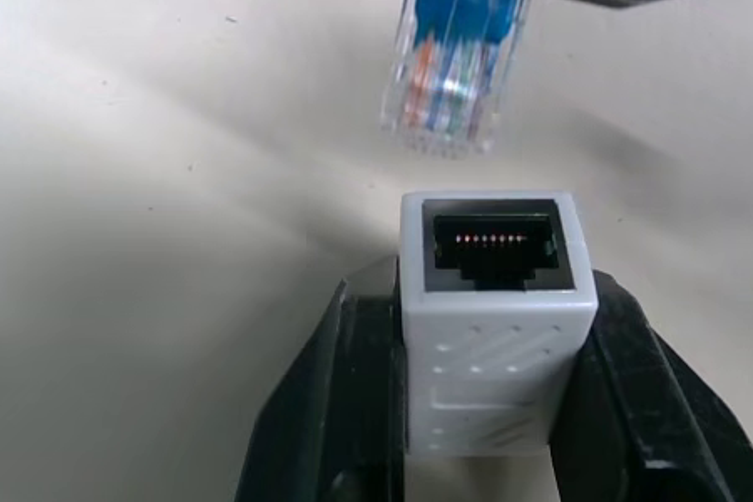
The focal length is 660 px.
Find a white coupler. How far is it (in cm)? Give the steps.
Pixel: (489, 335)
Edges: (402, 326), (593, 318)
Size in the image = √((593 − 402)² + (326 − 318)²) = 191 px
Real size ≈ 2.1 cm
Depth = focal length × real size ÷ size in the image = 660 × 2.1 ÷ 191 = 7.3 cm
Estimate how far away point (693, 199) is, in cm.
12.2
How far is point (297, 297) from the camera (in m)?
0.106
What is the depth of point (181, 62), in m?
0.125
